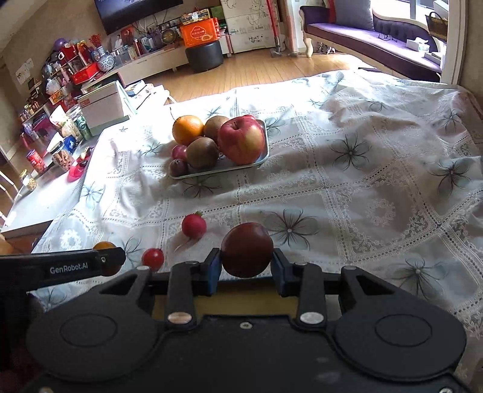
Suppose the radish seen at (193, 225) and the apple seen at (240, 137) traded containers that were each made to measure. Which would end up not fitting, the apple or the radish?
(A) the apple
(B) the radish
Answer:
(A) the apple
If a slot were cut just big enough for the radish to pass through lying flat, could the apple also pass through it?
(A) yes
(B) no
Answer:
(B) no
